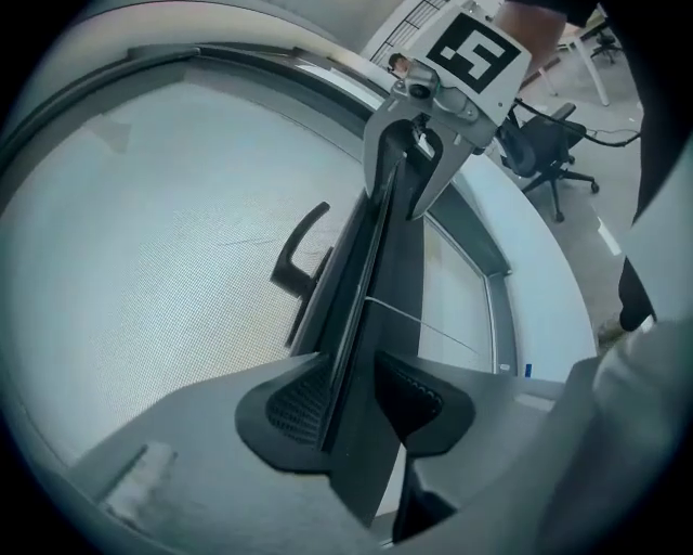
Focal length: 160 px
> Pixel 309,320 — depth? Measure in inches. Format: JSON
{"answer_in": 4.2}
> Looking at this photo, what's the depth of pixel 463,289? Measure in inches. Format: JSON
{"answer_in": 18.7}
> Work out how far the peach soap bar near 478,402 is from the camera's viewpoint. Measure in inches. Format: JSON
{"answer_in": null}
